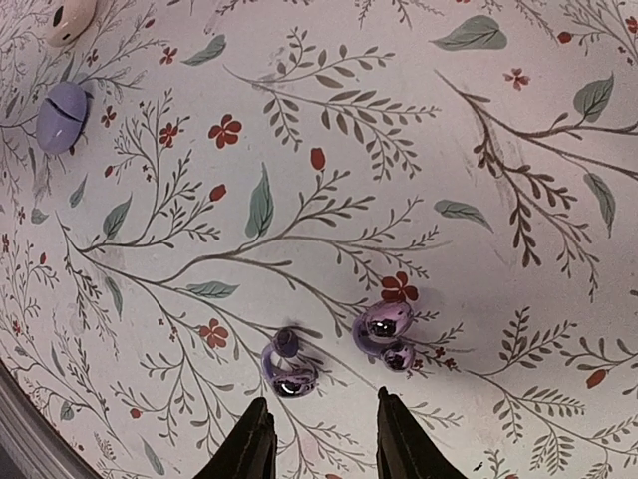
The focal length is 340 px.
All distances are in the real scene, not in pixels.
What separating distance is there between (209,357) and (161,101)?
137mm

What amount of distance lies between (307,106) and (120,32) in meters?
0.159

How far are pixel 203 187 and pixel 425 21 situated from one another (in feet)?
0.419

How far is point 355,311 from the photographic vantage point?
0.135 meters

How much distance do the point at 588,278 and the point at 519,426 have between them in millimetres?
70

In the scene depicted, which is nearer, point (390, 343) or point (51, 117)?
point (390, 343)

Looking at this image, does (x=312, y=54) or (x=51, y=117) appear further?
(x=51, y=117)

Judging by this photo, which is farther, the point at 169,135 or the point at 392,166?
the point at 169,135

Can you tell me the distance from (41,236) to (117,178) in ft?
0.330

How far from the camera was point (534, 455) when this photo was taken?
0.112 meters

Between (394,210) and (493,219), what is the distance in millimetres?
40

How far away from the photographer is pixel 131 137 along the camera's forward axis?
0.549ft

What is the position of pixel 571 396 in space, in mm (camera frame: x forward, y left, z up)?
(109, -110, -70)

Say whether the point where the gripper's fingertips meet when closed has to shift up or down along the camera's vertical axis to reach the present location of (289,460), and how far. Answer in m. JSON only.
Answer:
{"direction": "down", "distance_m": 0.058}

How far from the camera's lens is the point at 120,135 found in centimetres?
17.0

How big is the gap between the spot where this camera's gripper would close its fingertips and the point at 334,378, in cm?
4.5

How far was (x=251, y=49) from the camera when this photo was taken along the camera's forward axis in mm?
147

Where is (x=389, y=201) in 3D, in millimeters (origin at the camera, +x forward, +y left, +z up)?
(131, -27, 14)

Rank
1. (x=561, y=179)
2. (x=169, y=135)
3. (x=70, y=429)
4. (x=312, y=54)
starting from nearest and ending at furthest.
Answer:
(x=561, y=179)
(x=312, y=54)
(x=169, y=135)
(x=70, y=429)

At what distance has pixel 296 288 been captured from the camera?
0.141 metres

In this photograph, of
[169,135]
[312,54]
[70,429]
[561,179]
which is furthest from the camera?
[70,429]

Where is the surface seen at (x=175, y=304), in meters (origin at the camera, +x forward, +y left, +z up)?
(0.158, 0.073, -0.034)

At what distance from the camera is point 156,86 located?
0.535 feet

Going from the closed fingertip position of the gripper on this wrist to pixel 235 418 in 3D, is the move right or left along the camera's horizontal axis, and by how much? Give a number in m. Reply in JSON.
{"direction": "left", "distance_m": 0.044}

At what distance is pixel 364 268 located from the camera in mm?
134

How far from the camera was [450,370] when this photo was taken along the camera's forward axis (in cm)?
12.5

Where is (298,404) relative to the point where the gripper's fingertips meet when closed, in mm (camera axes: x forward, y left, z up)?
(48, 11, -23)
